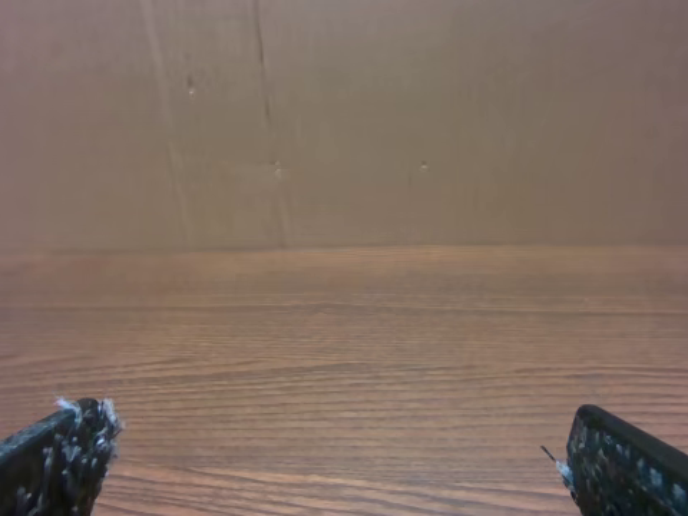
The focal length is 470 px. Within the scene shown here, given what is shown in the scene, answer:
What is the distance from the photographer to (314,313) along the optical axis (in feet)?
1.630

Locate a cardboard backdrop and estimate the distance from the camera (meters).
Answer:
(466, 116), 0.558 meters

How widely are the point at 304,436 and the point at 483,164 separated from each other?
39.8 cm

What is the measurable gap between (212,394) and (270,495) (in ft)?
0.385

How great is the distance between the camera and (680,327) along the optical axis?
1.397ft

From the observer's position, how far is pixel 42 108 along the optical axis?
24.75 inches

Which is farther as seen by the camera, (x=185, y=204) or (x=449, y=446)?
(x=185, y=204)

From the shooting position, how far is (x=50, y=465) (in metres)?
0.076

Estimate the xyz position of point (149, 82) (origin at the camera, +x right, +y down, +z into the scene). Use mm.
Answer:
(-249, -226, 594)

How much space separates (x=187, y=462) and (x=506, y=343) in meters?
0.286

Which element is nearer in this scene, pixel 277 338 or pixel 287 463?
pixel 287 463

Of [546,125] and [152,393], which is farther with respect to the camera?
[546,125]

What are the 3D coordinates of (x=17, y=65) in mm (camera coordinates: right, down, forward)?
(-430, -255, 609)

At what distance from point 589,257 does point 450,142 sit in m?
0.221

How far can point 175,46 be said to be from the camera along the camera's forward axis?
1.874 feet

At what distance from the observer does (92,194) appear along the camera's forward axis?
2.206 ft

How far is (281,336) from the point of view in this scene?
0.462 meters

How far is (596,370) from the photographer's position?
382 millimetres
